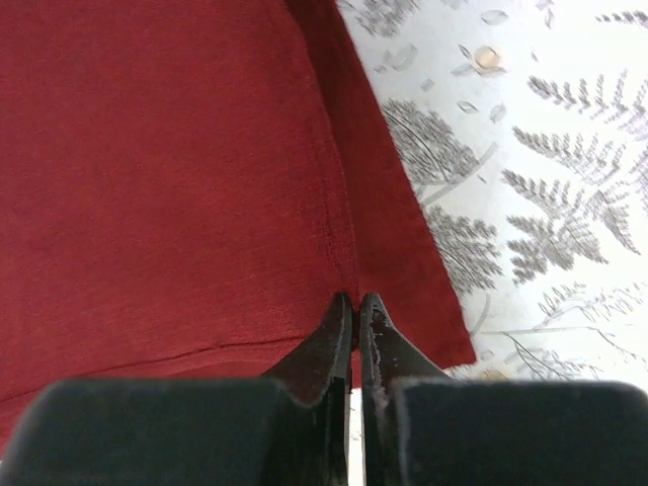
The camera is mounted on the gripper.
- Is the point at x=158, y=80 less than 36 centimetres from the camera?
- Yes.
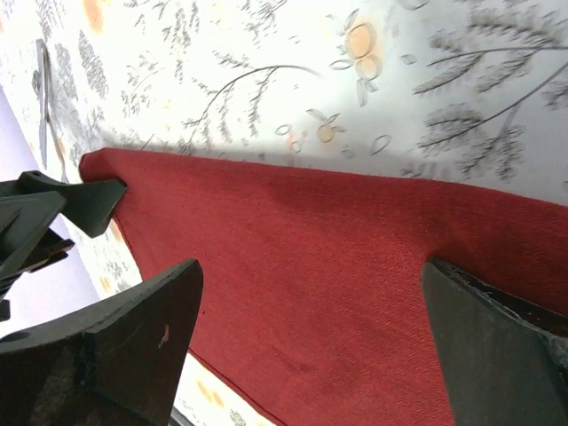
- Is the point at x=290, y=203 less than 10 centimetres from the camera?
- No.
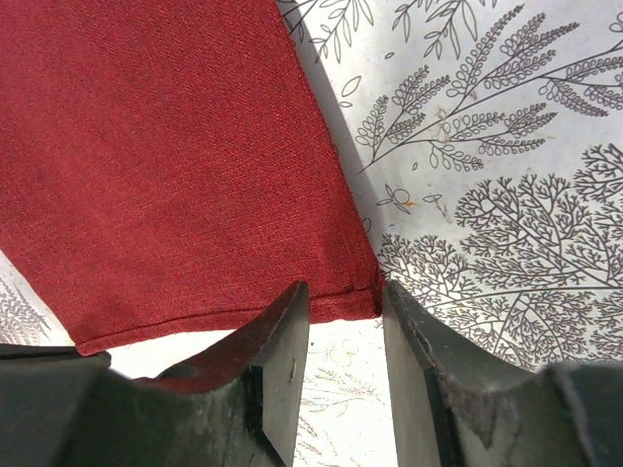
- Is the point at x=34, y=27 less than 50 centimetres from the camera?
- Yes.
